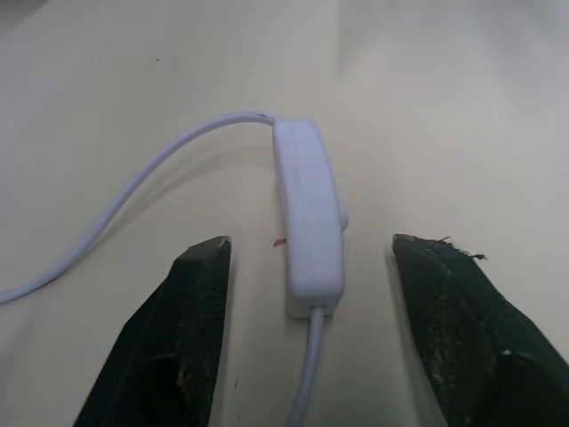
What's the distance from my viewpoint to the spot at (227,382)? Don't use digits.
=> nine centimetres
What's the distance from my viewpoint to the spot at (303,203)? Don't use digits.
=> nine centimetres
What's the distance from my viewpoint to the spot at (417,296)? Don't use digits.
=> nine centimetres
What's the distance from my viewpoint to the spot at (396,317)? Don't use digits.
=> ten centimetres
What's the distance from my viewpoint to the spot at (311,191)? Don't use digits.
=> ten centimetres
